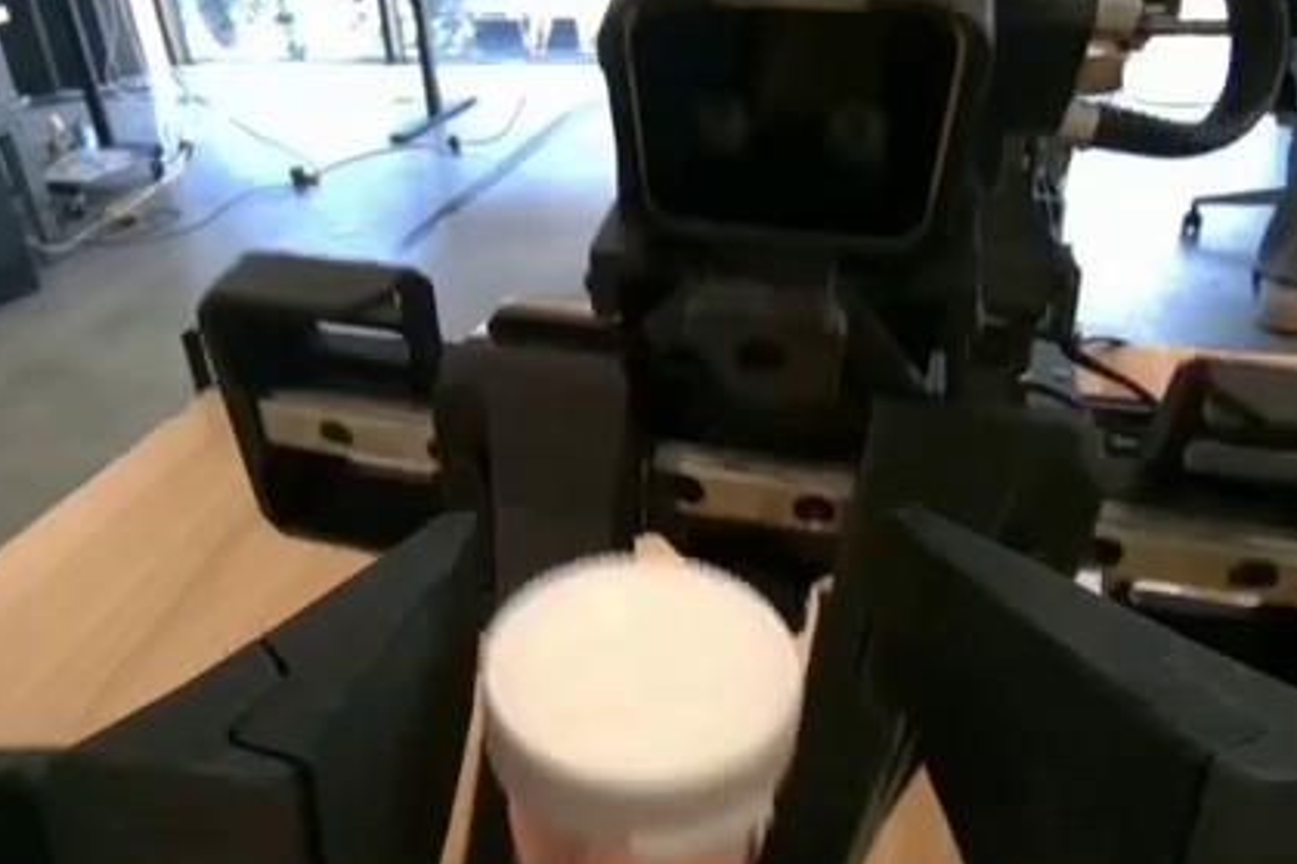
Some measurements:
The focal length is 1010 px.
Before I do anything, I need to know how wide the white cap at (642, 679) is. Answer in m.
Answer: ~0.025 m
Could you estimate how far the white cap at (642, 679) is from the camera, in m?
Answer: ~0.080 m
